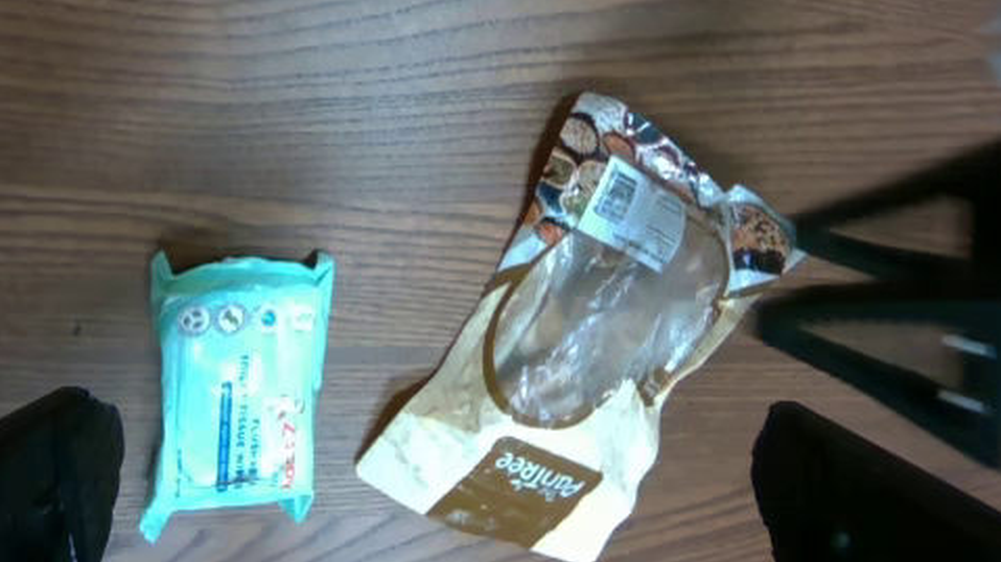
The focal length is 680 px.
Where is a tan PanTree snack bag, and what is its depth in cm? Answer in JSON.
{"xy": [515, 452], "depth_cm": 33.0}
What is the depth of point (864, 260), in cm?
26.5
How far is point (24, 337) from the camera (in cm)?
28.8
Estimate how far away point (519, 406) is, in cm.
32.4
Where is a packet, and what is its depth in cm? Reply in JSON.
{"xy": [241, 310], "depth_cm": 29.1}
